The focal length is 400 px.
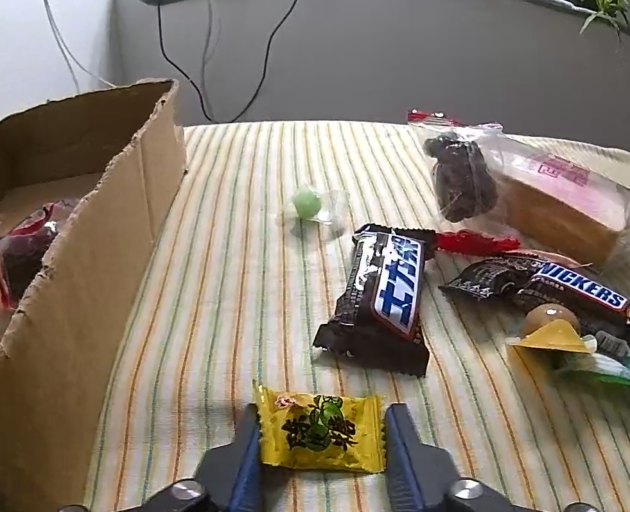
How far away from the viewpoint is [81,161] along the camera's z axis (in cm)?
25.1

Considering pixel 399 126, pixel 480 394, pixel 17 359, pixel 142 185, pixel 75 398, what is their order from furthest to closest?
pixel 399 126, pixel 142 185, pixel 480 394, pixel 75 398, pixel 17 359

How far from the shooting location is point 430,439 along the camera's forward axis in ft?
0.372

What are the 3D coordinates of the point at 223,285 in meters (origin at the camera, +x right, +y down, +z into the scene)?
(-0.040, 0.012, 0.171)

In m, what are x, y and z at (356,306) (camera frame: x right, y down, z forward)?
(0.015, 0.018, 0.140)

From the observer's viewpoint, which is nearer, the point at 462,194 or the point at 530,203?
the point at 462,194

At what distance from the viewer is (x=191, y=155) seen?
0.914ft

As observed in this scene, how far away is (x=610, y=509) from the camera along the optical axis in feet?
0.283

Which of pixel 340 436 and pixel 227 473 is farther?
pixel 340 436

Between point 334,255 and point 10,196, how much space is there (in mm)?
251

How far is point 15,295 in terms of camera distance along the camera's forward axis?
0.139 metres

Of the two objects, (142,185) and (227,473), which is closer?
(227,473)

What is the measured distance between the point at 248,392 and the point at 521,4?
0.730m

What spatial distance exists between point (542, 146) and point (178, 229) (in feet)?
1.082

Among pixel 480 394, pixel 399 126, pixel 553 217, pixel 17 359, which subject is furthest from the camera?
pixel 399 126

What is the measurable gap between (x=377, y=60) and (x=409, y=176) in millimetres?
435

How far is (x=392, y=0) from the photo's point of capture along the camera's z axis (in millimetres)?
530

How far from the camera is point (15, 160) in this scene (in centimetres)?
24.0

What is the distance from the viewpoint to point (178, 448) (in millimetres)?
108

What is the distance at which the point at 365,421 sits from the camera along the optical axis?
11.4cm

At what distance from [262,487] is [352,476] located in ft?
0.089

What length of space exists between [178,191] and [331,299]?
0.131 metres

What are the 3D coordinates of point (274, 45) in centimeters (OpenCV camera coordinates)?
(-6.6, -34.2, 57.4)
